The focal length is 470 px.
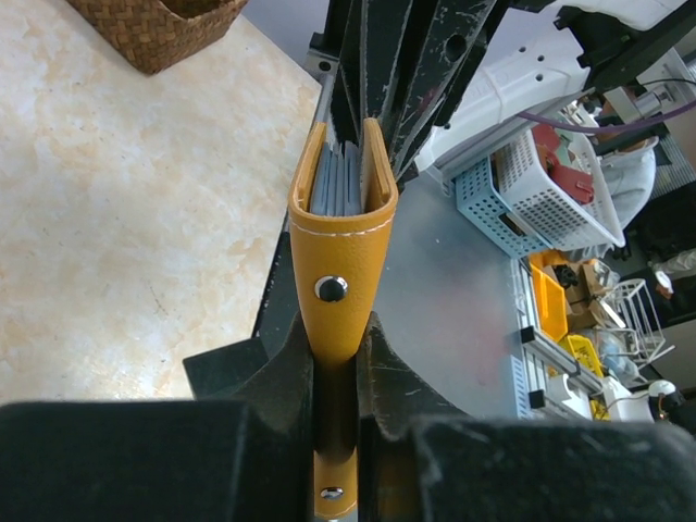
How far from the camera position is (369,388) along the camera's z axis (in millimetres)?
88

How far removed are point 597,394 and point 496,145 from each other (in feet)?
1.743

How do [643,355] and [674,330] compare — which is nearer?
[643,355]

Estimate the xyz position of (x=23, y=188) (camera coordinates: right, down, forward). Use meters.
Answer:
(-0.255, -0.057, 0.362)

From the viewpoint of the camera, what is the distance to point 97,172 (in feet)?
1.354

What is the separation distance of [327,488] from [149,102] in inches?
18.72

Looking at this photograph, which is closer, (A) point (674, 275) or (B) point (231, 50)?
(B) point (231, 50)

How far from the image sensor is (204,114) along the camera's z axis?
539 millimetres

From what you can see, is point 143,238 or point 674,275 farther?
point 674,275

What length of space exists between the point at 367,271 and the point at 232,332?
366 mm

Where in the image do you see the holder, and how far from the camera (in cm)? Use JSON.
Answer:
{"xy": [338, 249], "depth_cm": 9.4}

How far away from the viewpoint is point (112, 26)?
468 mm

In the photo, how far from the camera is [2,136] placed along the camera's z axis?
366 millimetres

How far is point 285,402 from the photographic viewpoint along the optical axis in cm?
8.0

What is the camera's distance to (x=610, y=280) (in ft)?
11.243

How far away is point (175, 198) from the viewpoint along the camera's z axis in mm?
462

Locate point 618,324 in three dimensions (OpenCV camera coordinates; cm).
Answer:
(180.1, 42.5, 314.4)

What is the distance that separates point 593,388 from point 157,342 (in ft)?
2.821
